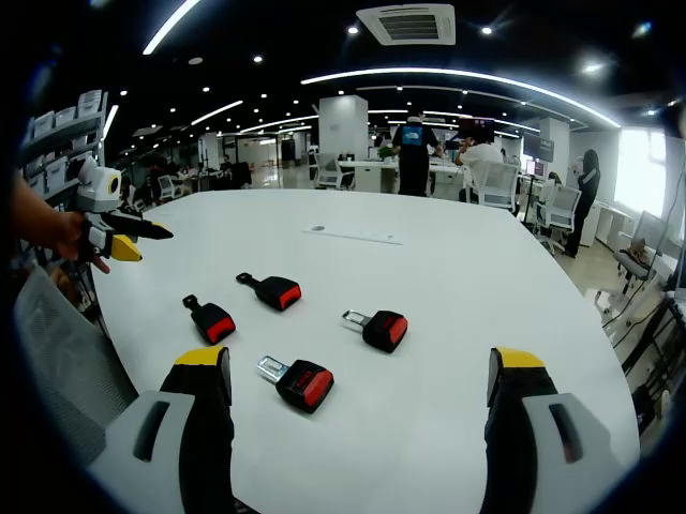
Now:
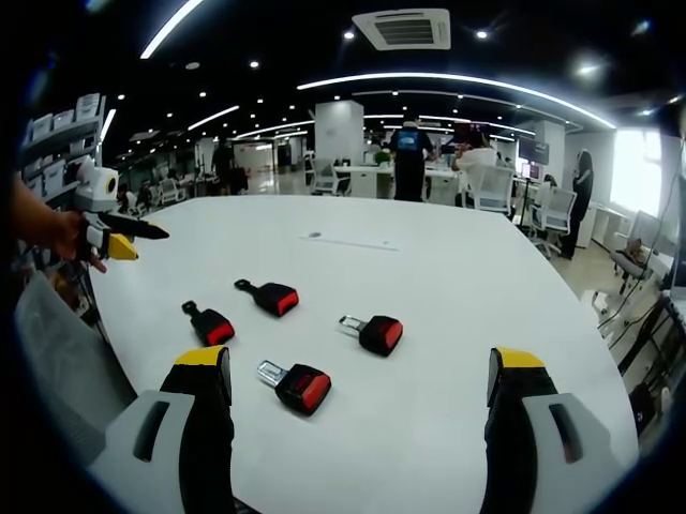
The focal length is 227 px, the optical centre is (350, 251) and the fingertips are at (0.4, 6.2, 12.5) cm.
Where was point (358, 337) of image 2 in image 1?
[362, 333]
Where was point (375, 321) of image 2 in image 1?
[379, 316]
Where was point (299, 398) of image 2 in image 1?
[301, 395]
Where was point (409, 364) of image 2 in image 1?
[413, 360]
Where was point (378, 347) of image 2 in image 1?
[382, 343]
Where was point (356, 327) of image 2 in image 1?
[360, 322]
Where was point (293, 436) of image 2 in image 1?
[293, 433]
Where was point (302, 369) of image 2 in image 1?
[304, 366]
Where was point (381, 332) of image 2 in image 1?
[385, 328]
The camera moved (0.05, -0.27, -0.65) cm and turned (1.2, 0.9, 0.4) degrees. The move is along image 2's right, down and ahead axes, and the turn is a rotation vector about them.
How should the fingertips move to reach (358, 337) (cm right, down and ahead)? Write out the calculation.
In image 1: (362, 333)
Lens distortion: small
Without the rotation = (362, 333) rotated by (-1.2, -0.9, -0.4) degrees = (359, 338)
Parallax in x = 359 - 358 = 1 px, too small to triangulate
Depth by eye ≈ 28.8 cm
Right of the camera ≈ 1.1 cm
Down from the camera ≈ 11.6 cm
From the fingertips = (right, down, depth) - fingertips = (1.1, 11.6, 28.8) - (0.4, 6.2, 12.5) = (0.7, 5.4, 16.3) cm
Between the fingers? no
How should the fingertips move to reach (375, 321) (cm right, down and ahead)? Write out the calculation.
In image 1: (379, 316)
Lens distortion: small
Without the rotation = (379, 316) rotated by (-1.2, -0.9, -0.4) degrees = (376, 321)
Parallax in x = 376 - 375 = 1 px, too small to triangulate
Depth by eye ≈ 29.8 cm
Right of the camera ≈ 3.5 cm
Down from the camera ≈ 9.6 cm
From the fingertips = (right, down, depth) - fingertips = (3.5, 9.6, 29.8) - (0.4, 6.2, 12.5) = (3.1, 3.4, 17.3) cm
Between the fingers? no
